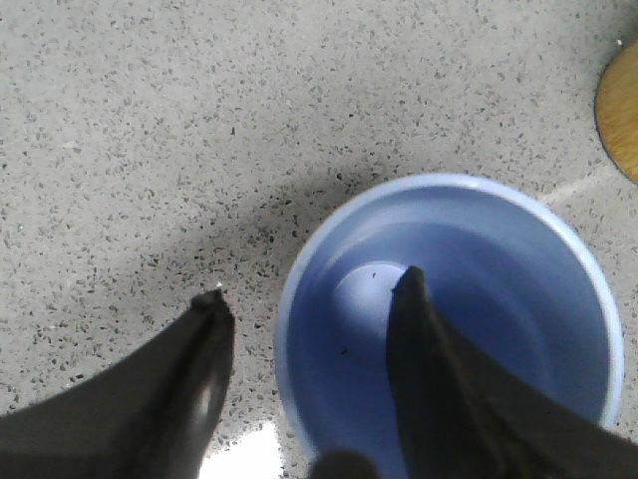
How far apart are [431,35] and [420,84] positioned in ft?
0.083

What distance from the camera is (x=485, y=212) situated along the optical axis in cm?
12.4

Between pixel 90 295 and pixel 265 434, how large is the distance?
0.315 ft

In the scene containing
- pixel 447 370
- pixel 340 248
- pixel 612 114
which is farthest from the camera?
pixel 612 114

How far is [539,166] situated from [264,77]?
0.134 m

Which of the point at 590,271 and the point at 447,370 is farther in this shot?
the point at 590,271

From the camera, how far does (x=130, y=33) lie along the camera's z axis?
234 millimetres

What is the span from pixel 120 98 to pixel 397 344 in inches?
7.06

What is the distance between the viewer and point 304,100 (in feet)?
0.752

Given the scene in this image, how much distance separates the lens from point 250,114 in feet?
0.748

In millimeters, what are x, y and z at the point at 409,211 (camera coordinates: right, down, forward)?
(24, -2, 133)

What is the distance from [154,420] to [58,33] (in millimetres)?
221

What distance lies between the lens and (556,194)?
22.3 cm

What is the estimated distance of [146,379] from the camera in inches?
3.10

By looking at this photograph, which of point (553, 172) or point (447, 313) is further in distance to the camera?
point (553, 172)

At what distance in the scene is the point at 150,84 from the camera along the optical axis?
0.753 ft

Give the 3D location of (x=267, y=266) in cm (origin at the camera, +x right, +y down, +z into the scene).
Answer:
(-2.3, 2.2, 21.7)

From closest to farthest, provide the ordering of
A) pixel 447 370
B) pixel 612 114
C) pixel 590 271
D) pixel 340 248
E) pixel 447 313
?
pixel 447 370
pixel 590 271
pixel 340 248
pixel 447 313
pixel 612 114

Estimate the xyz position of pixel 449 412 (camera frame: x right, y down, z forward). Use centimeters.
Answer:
(2.2, 3.4, 8.5)

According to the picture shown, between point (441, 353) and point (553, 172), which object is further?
point (553, 172)

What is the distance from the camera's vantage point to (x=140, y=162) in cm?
22.4

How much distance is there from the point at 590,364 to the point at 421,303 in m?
0.044

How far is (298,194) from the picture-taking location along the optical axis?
222 mm
